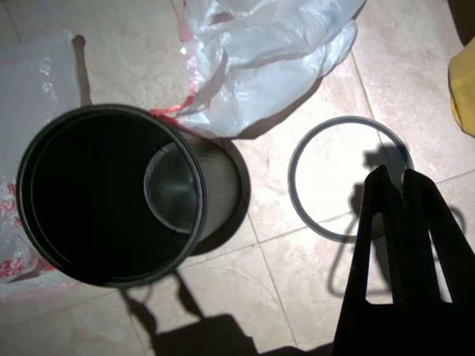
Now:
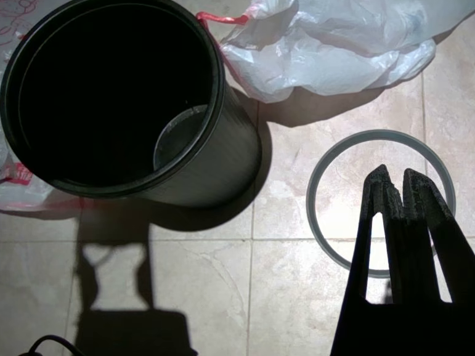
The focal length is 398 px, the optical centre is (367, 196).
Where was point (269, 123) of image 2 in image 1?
[234, 141]
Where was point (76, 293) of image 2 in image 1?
[139, 326]
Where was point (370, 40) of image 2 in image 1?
[297, 50]
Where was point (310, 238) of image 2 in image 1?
[304, 226]
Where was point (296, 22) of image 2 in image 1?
[229, 68]
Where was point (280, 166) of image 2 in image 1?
[258, 175]
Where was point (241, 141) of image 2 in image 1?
[222, 179]
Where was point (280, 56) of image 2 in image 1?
[227, 102]
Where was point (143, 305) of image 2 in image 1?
[196, 318]
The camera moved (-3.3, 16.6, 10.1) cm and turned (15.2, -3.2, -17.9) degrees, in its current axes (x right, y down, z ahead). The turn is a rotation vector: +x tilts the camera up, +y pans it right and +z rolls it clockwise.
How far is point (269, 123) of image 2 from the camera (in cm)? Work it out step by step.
In image 1: (234, 141)
Lens distortion: small
Corrected for the turn = (234, 141) rotated by (-15.2, 3.2, 17.9) degrees = (266, 212)
Disparity in y = 212 - 123 = 89 px
Pixels from centre = 212 - 196 = 16 px
Depth = (focal length * move down - pixels from centre * move ahead) / disparity = (398 * 16.6 - 16 * 10.1) / 89 = (6606.8 - 161.6) / 89 = 6445.2 / 89 = 72.4 cm
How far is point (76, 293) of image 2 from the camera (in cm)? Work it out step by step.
In image 1: (139, 326)
Lens distortion: small
Corrected for the turn = (139, 326) rotated by (-15.2, 3.2, 17.9) degrees = (98, 364)
Disparity in y = 364 - 293 = 71 px
Pixels from centre = 364 - 196 = 168 px
Depth = (focal length * move down - pixels from centre * move ahead) / disparity = (398 * 16.6 - 168 * 10.1) / 71 = (6606.8 - 1696.8) / 71 = 4910 / 71 = 69.2 cm
